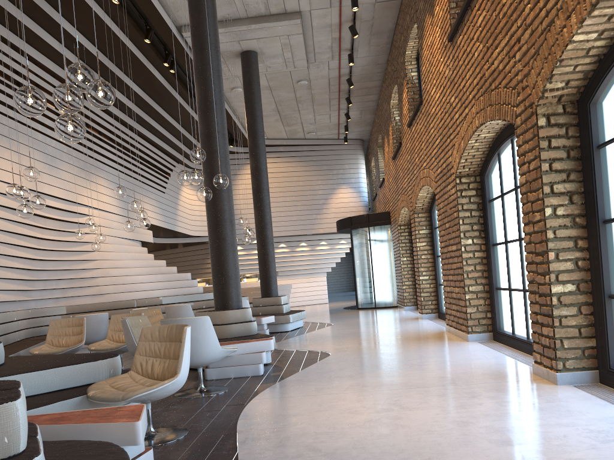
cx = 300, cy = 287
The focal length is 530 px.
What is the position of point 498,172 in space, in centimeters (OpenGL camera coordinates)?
(240, 139, -641)

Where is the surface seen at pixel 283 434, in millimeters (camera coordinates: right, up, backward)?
(-116, -977, -3499)

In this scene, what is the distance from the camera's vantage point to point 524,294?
584 cm

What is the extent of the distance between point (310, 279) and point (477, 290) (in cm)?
1427

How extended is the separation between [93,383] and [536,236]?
12.1 ft

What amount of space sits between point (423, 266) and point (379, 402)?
705cm

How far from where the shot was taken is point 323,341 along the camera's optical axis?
28.1 ft

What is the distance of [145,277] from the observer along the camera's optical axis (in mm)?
11983

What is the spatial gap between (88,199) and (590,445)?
1015cm

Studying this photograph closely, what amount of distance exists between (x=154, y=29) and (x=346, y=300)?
13.9 metres

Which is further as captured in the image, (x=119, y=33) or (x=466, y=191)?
(x=119, y=33)

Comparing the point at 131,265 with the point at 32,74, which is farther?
the point at 131,265

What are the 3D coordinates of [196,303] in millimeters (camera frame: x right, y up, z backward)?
(-2419, -390, -12241)

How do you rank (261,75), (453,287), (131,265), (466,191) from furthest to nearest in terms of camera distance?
(261,75), (131,265), (453,287), (466,191)

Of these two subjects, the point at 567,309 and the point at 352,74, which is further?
the point at 352,74

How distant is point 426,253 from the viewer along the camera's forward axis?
35.5 feet

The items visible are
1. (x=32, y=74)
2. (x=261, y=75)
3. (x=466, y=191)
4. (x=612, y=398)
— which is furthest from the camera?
(x=261, y=75)

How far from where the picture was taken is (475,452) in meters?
2.85

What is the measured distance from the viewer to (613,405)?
11.5 feet

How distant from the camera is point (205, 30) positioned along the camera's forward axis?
690cm

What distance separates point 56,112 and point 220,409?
7.90m

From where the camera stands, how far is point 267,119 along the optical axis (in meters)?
16.6

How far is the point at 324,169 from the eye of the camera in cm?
1966
